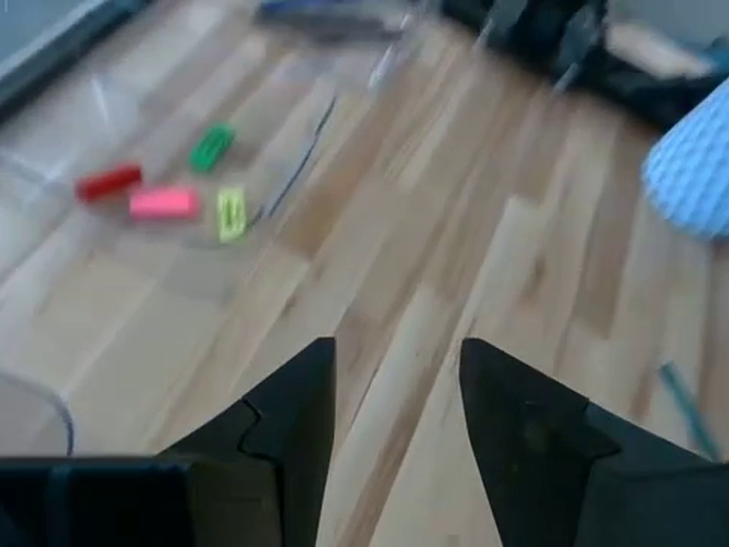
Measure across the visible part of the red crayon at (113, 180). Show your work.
Actual size ≈ 5.1 cm
Edge pixels: (76, 193), (141, 171)
Size in the image = sqrt((141 - 76)^2 + (193 - 171)^2) = 69 px
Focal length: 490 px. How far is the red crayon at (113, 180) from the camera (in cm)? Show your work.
Distance = focal length * actual size / size in the image = 490 * 5.1 / 69 = 36.2 cm
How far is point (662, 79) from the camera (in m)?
0.550
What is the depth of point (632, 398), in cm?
41.9
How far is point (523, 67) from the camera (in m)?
0.584
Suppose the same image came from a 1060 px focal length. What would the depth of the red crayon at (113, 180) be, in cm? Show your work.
Distance = focal length * actual size / size in the image = 1060 * 5.1 / 69 = 78.3 cm
